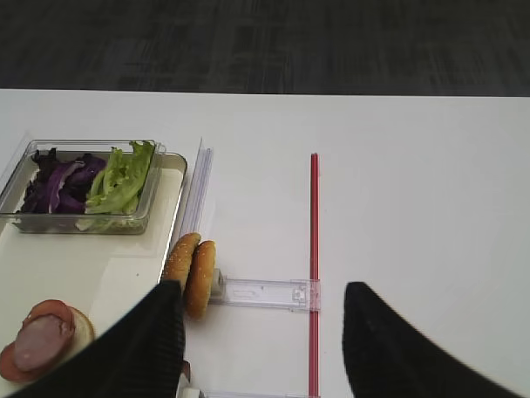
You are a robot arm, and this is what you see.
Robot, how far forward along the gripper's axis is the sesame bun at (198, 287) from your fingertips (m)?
0.281 metres

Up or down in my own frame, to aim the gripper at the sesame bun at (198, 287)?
down

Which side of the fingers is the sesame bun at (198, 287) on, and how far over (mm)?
left by 67 millimetres

